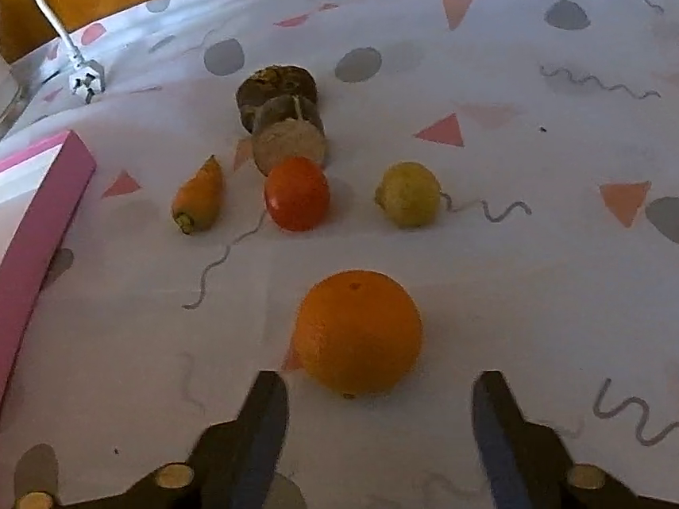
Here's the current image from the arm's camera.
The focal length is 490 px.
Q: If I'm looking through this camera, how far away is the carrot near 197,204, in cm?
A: approximately 20.9 centimetres
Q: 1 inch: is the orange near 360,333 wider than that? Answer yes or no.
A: yes
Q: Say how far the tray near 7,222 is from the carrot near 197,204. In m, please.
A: approximately 0.180 metres
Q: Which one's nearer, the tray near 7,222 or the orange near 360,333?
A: the orange
